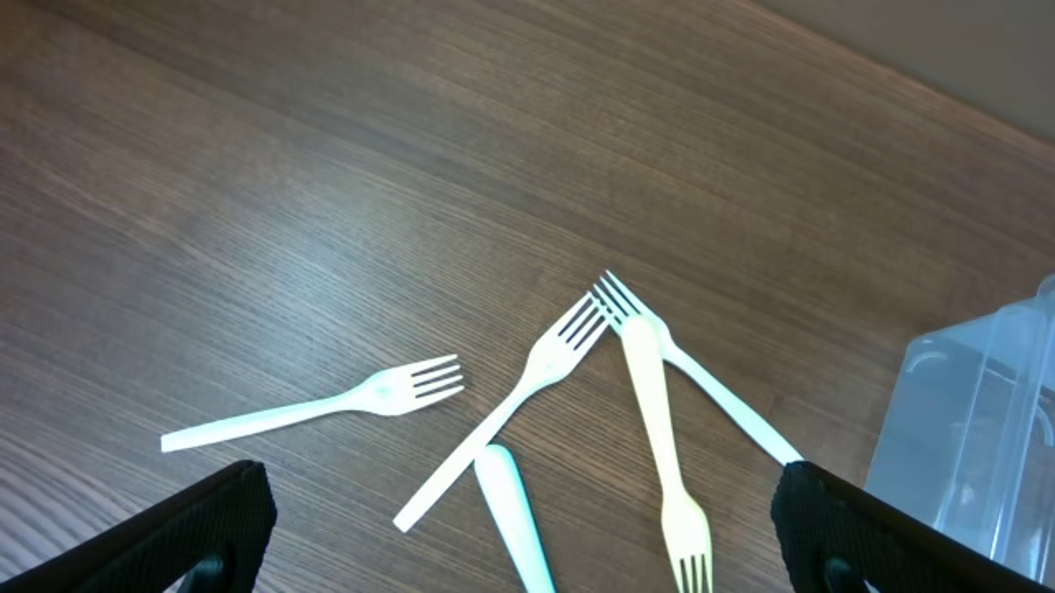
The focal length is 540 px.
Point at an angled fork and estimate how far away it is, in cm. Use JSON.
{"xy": [401, 389], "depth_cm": 30.9}
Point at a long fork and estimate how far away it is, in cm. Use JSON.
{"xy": [566, 343], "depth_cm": 32.7}
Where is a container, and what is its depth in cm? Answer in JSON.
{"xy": [961, 471], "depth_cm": 26.1}
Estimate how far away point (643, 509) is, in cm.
30.6
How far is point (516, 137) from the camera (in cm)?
36.7
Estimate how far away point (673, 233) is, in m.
0.36
